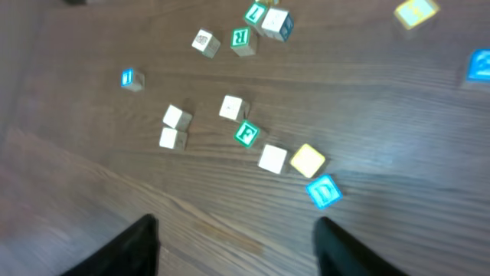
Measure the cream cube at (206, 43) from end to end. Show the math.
True size ≈ 3.9 cm
Endpoints: (196, 36), (216, 50)
Apparent size = √((216 − 196)² + (50 − 36)²) = 24 px
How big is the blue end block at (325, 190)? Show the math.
True size ≈ 2.9 cm
Endpoints: (312, 199), (334, 185)
Apparent size = √((334 − 312)² + (199 − 185)²) = 26 px
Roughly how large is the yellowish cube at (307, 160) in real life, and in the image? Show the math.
True size ≈ 3.2 cm
Endpoints: (296, 152), (318, 169)
Apparent size = √((318 − 296)² + (169 − 152)²) = 28 px
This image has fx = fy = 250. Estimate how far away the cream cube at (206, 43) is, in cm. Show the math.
Distance = focal length × true size / apparent size = 250 × 3.9 / 24 = 40.6 cm
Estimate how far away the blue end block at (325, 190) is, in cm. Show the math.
Distance = focal length × true size / apparent size = 250 × 2.9 / 26 = 27.9 cm
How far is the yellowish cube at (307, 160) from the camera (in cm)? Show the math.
Distance = focal length × true size / apparent size = 250 × 3.2 / 28 = 28.6 cm
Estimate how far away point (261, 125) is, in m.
0.360
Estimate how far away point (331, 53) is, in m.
0.333
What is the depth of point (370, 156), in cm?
28.9
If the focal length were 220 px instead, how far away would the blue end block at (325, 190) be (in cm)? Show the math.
Distance = focal length × true size / apparent size = 220 × 2.9 / 26 = 24.5 cm
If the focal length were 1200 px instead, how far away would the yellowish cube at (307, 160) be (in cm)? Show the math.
Distance = focal length × true size / apparent size = 1200 × 3.2 / 28 = 137.1 cm
